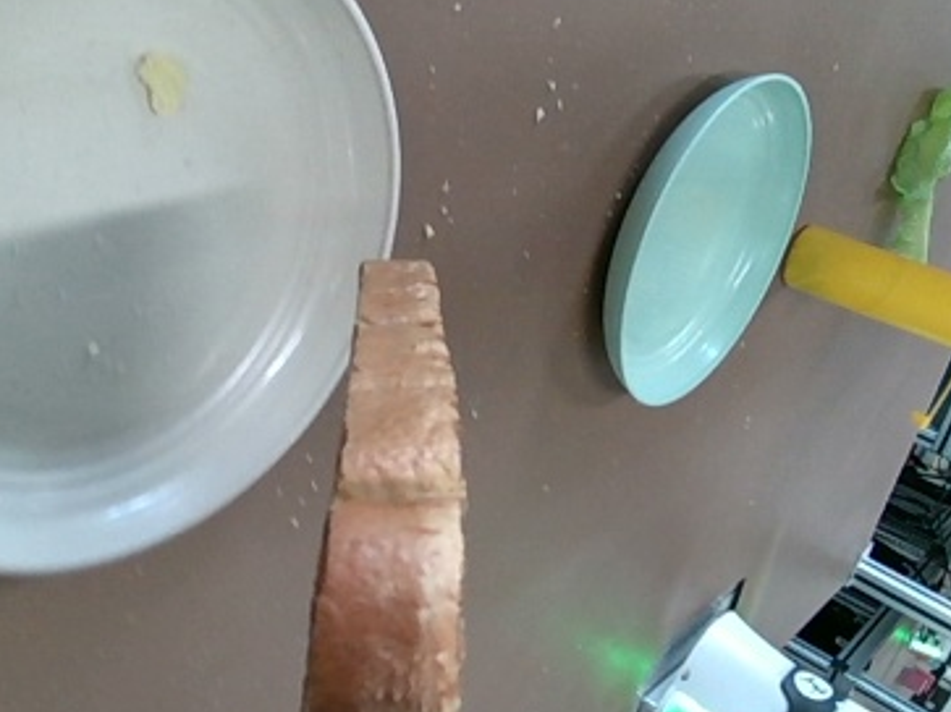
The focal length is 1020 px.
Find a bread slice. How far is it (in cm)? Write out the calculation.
Location: (386, 645)
Endpoints: (309, 639), (460, 653)
Span in pixels = √((460 − 309)² + (653 − 639)²) = 152 px
Physical span ≈ 1.8 cm
Distance from the camera = focal length × physical span / span in pixels = 1020 × 1.8 / 152 = 12.1 cm
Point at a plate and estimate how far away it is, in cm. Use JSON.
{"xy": [82, 179], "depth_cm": 28.0}
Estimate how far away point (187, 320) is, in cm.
33.0
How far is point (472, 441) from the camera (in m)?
0.528
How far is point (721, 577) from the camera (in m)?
1.047
